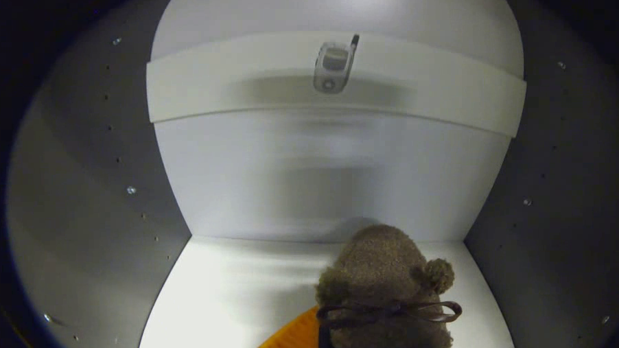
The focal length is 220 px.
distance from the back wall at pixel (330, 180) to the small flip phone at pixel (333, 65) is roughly 4.3 in
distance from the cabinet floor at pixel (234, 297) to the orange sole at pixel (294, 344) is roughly 4.4 in
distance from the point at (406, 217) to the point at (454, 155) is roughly 3.4 in
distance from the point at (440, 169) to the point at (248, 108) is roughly 6.8 in
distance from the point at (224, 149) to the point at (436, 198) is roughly 8.0 in
